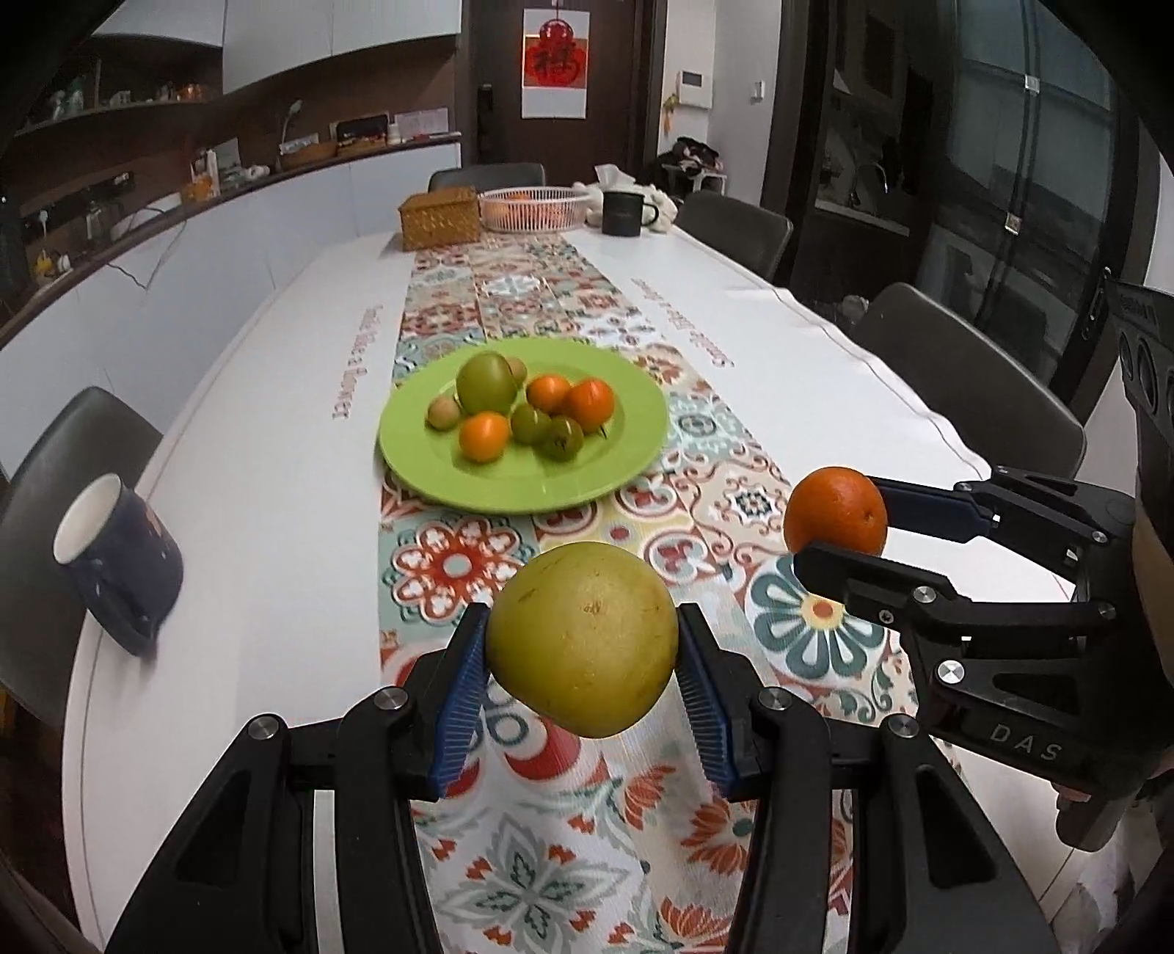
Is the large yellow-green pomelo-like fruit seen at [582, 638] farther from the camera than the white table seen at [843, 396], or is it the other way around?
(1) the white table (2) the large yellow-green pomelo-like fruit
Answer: (1)
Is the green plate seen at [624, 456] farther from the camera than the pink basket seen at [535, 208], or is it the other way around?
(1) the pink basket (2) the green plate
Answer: (1)
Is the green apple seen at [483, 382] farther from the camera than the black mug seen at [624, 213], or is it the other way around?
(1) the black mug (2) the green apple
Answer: (1)
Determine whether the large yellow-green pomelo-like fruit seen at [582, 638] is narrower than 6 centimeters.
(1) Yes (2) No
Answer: (1)
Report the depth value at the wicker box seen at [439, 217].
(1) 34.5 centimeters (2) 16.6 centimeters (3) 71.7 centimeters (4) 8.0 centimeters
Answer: (3)
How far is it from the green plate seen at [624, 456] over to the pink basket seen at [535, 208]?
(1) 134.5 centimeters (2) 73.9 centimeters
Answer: (2)
